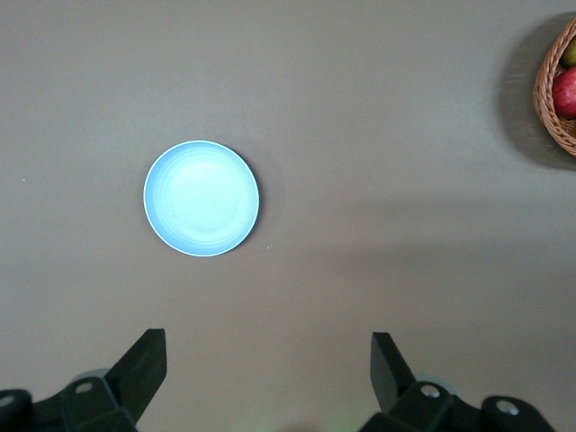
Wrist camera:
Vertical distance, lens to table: 61.6 cm.
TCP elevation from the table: 46.3 cm.
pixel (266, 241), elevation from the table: 0.0 cm.
